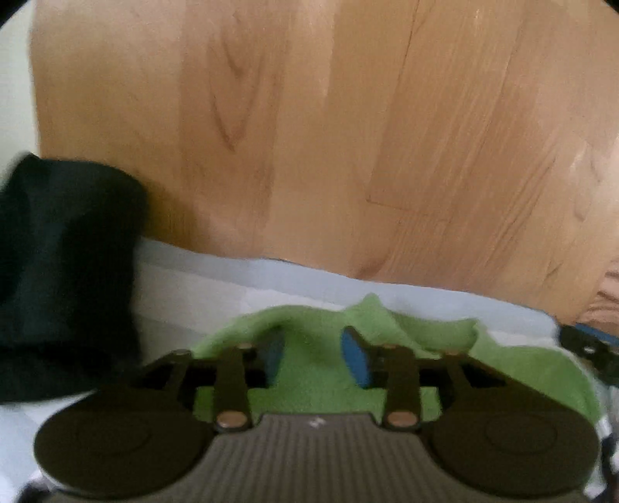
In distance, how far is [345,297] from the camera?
0.986ft

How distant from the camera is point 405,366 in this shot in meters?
0.087

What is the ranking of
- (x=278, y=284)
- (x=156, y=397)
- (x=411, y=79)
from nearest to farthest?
1. (x=156, y=397)
2. (x=411, y=79)
3. (x=278, y=284)

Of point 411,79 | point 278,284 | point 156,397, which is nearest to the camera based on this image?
point 156,397

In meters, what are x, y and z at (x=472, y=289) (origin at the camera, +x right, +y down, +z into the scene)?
(0.193, 0.032, 0.322)

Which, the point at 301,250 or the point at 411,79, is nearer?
the point at 411,79

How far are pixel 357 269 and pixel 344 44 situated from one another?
231 millimetres

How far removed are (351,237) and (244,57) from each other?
210mm

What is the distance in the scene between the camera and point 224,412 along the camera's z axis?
61 mm

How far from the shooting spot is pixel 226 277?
11.71 inches

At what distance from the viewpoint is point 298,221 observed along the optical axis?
1.005 ft

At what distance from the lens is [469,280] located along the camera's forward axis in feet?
1.041

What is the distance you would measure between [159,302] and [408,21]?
33.4 centimetres

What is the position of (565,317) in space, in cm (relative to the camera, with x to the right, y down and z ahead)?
(37.1, 8.1, 31.1)

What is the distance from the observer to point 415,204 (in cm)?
27.9

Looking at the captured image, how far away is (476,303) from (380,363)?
0.924 feet

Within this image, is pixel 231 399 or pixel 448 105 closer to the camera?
pixel 231 399

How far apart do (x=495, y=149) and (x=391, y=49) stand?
0.435 feet

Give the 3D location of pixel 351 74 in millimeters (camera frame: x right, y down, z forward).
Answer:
(32, -160, 212)

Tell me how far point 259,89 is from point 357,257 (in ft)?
0.657

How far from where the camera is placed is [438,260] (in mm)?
311

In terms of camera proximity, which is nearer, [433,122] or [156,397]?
[156,397]

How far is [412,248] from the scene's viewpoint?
0.308 meters
